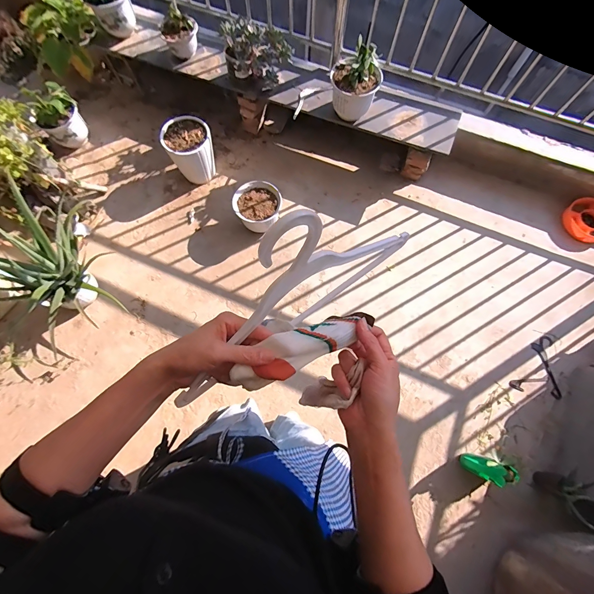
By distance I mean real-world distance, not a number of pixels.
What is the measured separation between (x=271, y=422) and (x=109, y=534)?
3.935 feet

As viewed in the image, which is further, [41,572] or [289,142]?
[289,142]

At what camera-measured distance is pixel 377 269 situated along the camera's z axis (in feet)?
5.164

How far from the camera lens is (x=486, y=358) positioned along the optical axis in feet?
4.693

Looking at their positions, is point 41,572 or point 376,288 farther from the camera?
point 376,288

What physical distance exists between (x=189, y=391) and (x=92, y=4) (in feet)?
7.153

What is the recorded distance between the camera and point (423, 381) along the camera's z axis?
55.16 inches

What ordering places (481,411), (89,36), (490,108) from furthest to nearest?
(89,36) > (490,108) > (481,411)

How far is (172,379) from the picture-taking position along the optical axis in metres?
0.339

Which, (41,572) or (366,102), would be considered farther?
(366,102)

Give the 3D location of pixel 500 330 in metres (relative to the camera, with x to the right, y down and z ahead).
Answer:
(0.985, 0.165, 1.472)

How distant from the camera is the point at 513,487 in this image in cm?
122.1

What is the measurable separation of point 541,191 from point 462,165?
46.6cm

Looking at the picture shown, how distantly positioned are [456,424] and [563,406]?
48.1 centimetres

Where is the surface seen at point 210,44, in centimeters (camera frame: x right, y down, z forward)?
(-46.3, -134.9, 161.7)

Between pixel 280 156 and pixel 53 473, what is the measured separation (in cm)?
180.0

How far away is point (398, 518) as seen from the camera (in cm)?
29.8

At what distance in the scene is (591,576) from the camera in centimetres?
79.5

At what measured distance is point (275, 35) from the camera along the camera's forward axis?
58.55 inches

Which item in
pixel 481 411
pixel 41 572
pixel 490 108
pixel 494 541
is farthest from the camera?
pixel 490 108

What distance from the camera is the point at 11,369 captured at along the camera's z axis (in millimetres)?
1442

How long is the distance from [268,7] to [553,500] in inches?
101.75

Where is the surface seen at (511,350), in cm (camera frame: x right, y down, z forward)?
(101.7, 25.4, 143.7)
